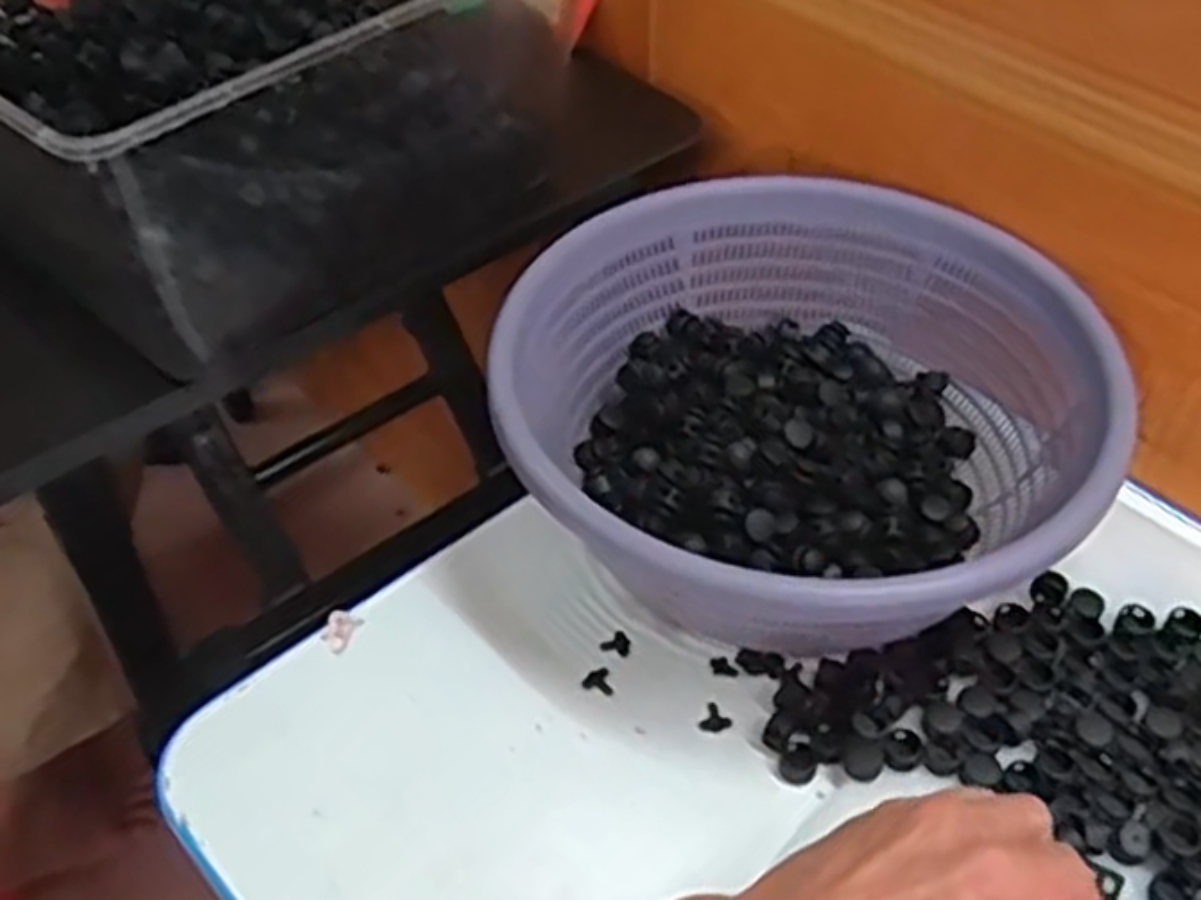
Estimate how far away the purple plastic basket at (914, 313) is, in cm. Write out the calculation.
Endpoints: (488, 410), (1137, 410)
Actual size ≈ 32.8 cm
Size in pixels = 1137 − 488 = 649 px
Focal length ≈ 1230 px
Distance from the camera = focal length × actual size ÷ size in pixels = 1230 × 32.8 ÷ 649 = 62.2 cm
